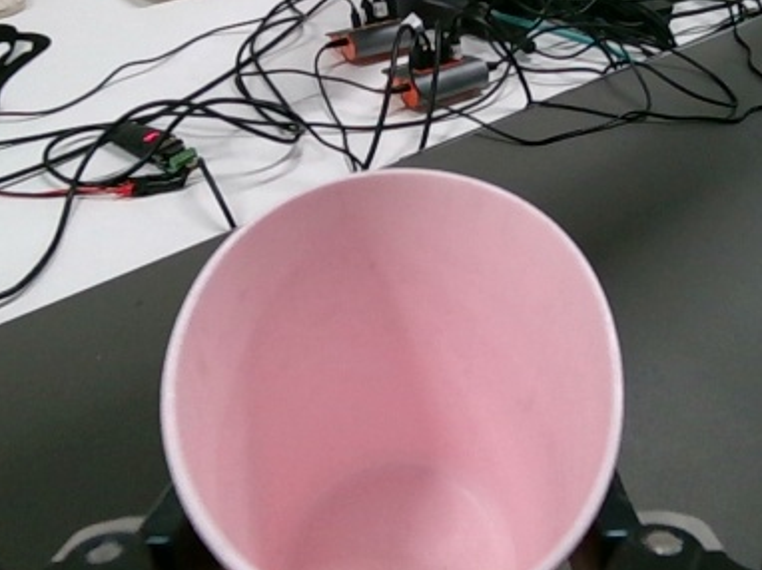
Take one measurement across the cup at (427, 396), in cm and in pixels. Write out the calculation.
Real span: about 7.0 cm
Edges: (214, 554), (593, 275)
Span in the image = sqrt((593 - 214)^2 + (554 - 275)^2) = 471 px
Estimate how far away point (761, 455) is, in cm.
47.0
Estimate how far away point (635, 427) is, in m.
0.479
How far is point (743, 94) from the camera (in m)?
0.846
